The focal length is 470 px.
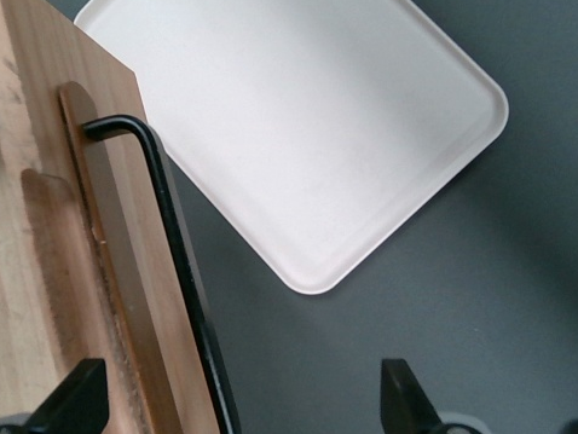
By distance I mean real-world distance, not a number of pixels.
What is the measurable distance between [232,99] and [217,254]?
0.518ft

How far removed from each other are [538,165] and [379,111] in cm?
15.6

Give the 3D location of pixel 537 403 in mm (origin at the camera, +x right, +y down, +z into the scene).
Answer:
(233, 175, 449)

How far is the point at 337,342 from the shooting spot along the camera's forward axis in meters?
0.465

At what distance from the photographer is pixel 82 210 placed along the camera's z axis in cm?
19.1

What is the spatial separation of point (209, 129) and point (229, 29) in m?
0.104

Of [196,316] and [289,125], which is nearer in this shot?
[196,316]

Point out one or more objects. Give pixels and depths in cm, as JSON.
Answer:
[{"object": "handle", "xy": [184, 279], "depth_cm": 19.9}]

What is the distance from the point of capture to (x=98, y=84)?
0.791ft

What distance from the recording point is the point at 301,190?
1.519ft

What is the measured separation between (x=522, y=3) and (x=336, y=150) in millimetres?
222

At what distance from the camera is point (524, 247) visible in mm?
447

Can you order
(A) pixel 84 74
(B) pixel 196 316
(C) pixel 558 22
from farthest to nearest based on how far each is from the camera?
(C) pixel 558 22 > (A) pixel 84 74 > (B) pixel 196 316

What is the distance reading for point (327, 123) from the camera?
0.460m

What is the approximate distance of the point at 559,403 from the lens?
44.7 cm

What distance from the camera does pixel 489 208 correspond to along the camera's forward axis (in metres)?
0.449

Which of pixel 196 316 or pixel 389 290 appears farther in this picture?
pixel 389 290

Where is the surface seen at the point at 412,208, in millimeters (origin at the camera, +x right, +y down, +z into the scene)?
(118, -8, 449)
